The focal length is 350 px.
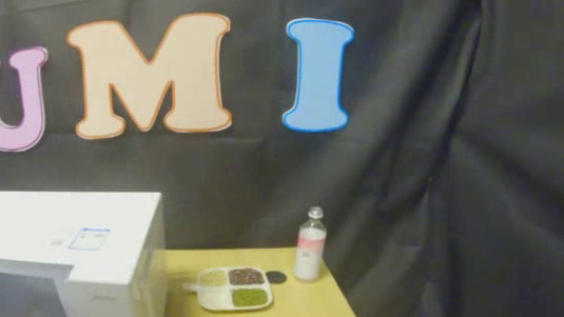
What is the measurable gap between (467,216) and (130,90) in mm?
870

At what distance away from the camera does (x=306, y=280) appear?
71.3 centimetres

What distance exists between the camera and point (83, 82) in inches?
25.30

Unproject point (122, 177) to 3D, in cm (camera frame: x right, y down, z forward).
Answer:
(-37.0, 4.4, 72.2)

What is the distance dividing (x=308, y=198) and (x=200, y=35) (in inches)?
19.81

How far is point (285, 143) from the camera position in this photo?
0.787m

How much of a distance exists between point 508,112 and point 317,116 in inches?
18.64

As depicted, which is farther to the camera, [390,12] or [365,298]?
[365,298]

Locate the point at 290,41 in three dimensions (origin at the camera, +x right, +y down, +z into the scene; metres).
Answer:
(0.027, -0.298, 0.716)

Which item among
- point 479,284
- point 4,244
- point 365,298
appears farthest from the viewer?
point 365,298

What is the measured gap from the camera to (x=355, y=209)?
33.74 inches

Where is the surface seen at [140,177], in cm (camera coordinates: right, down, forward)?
(-32.7, 4.5, 73.3)

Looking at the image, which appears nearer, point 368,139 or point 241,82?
point 241,82

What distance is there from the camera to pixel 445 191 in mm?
829

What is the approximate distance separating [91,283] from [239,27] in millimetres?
629

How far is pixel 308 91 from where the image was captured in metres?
0.755

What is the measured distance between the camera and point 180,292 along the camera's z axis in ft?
2.091

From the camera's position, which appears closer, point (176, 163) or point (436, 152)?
point (176, 163)

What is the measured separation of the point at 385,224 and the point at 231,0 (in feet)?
2.467

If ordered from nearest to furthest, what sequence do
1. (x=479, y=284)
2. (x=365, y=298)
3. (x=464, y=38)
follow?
(x=479, y=284) → (x=464, y=38) → (x=365, y=298)

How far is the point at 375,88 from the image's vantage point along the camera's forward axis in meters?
0.779

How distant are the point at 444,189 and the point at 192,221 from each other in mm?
670

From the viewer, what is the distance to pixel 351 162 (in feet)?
2.665
